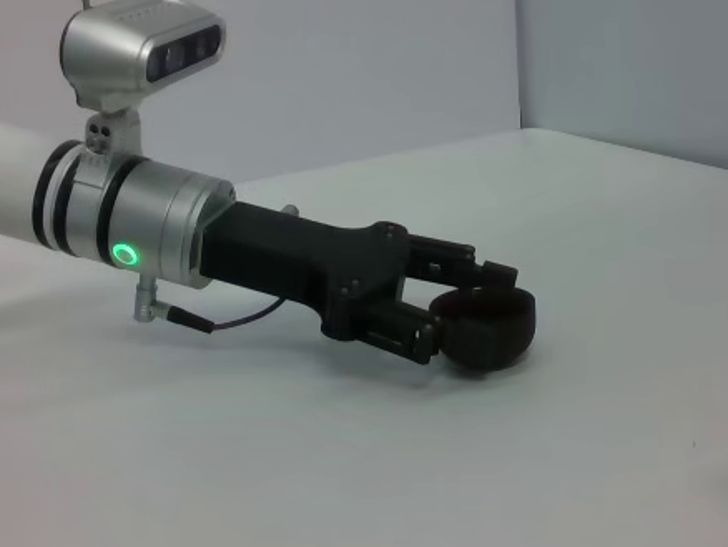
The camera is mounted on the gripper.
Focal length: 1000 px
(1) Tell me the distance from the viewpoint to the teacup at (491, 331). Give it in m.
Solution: 0.462 metres
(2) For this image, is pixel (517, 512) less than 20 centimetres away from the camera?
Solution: Nope
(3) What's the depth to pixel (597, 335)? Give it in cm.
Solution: 50.4 centimetres
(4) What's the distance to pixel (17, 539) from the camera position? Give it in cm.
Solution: 38.3 centimetres
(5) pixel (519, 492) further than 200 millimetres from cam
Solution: Yep
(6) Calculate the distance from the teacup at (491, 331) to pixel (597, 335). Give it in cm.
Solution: 7.3 centimetres
